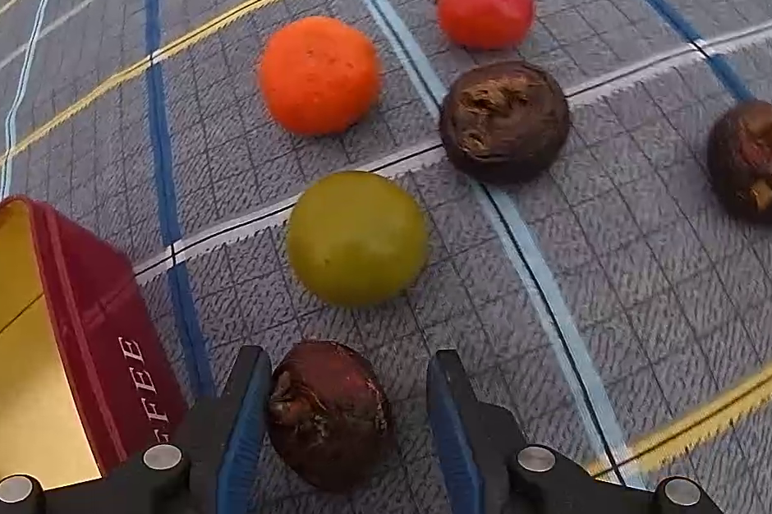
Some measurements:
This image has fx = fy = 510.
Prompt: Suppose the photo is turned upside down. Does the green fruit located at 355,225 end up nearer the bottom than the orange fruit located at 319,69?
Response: no

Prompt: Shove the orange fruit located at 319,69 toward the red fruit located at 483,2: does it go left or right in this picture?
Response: right

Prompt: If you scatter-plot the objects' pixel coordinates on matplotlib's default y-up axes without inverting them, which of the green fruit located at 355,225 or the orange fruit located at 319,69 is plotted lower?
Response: the orange fruit

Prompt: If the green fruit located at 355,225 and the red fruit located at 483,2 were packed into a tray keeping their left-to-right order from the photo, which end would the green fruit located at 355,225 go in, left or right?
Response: left

